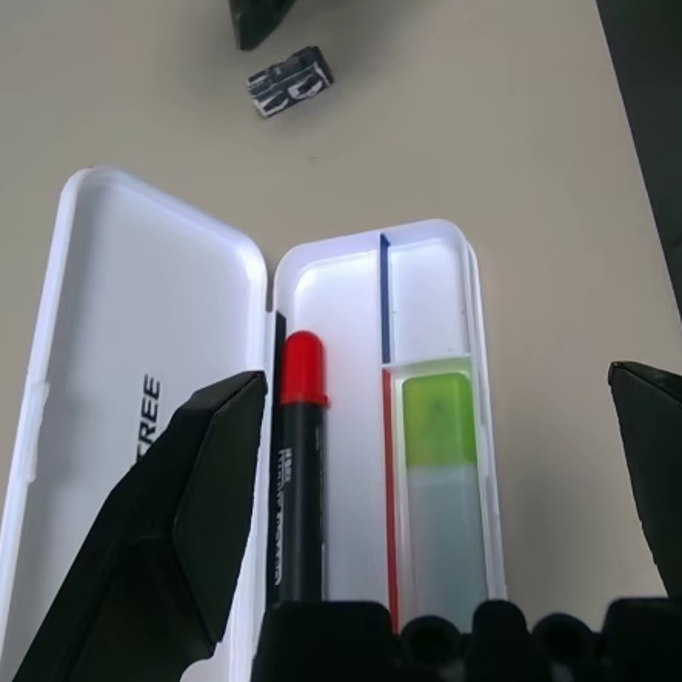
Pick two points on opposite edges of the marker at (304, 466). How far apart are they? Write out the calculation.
True size: about 1.7 cm
Opposite edges: (276, 466), (322, 467)
Size in pixels = sqrt((322 - 276)^2 + (467 - 466)^2) = 46 px
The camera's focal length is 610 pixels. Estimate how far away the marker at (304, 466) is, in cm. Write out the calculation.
Depth = focal length * true size / size in pixels = 610 * 1.7 / 46 = 22.5 cm
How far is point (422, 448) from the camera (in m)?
0.221
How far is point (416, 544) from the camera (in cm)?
21.7
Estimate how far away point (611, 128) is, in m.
0.257
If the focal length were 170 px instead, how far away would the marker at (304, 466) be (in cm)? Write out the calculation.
Depth = focal length * true size / size in pixels = 170 * 1.7 / 46 = 6.3 cm
